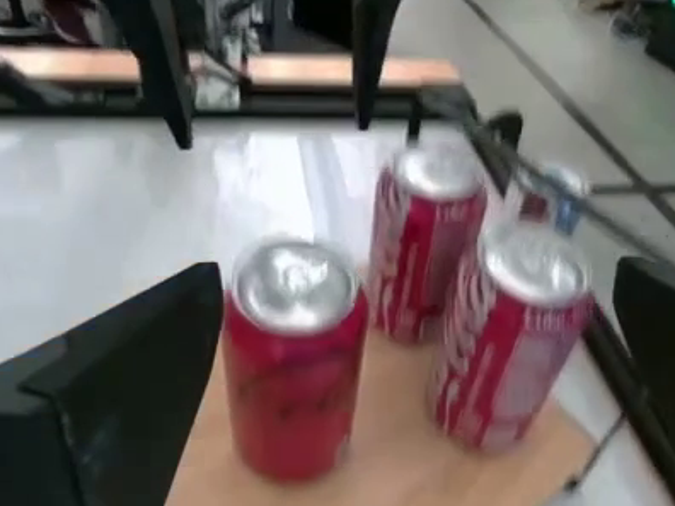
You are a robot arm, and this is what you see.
Query: What's the depth of the lid located at 294,276 in this frame in m? Digits only.
Result: 0.238
Query: If you stretched a string from the blue-and-silver Red Bull can located at 544,207 straight to the red cola can located at 430,189, how long would it be in m? Digits only.
Result: 0.118
Query: Which object, the red cola can located at 430,189 or the blue-and-silver Red Bull can located at 544,207, has more distance to the camera?
Result: blue-and-silver Red Bull can
Query: open gripper how much for the lid located at 294,276 in m? Digits only.
Result: 0.052
